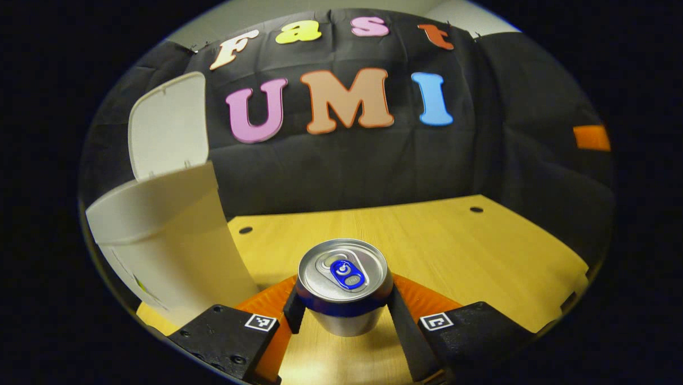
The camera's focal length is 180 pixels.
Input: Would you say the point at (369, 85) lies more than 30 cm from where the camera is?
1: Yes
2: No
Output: 1
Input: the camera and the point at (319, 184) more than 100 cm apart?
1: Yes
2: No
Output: 2
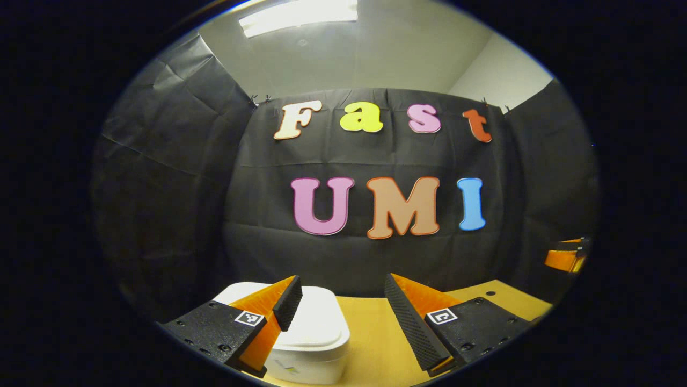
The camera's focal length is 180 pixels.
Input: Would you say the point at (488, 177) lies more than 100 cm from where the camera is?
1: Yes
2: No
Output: 2
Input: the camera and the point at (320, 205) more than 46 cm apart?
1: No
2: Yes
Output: 2
